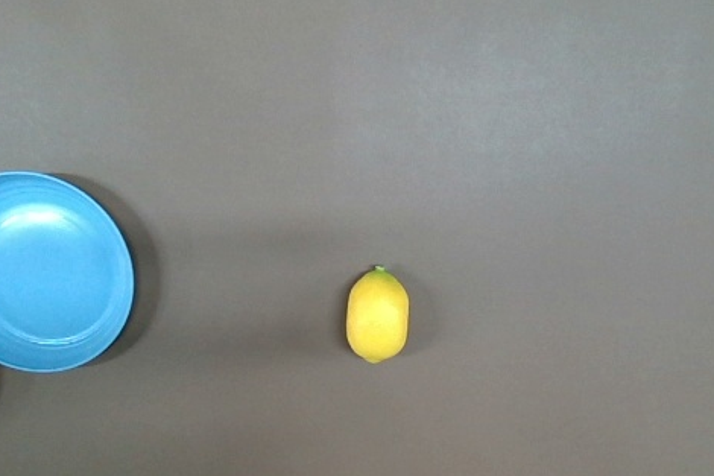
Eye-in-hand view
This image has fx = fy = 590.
Measured in real life, the narrower of the lemon and the blue plate at 31,266 is the lemon.
With the camera unmoved, the horizontal direction the blue plate at 31,266 must move in to be centred is right.
For the lemon to get to the blue plate at 31,266, it must be dragged across the image to the left.
